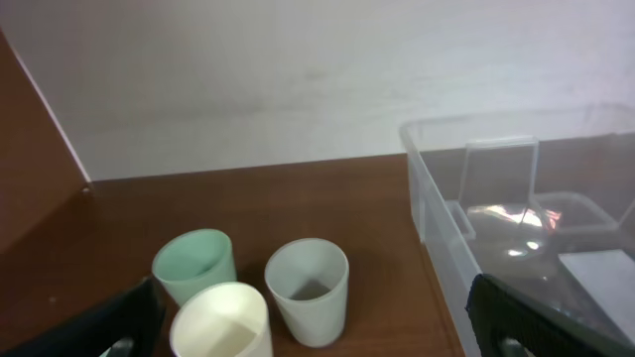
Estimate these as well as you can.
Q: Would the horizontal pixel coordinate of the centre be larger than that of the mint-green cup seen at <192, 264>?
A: yes
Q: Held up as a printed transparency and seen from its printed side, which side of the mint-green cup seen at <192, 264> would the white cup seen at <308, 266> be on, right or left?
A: right
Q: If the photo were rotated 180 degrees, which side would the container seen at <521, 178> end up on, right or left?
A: left
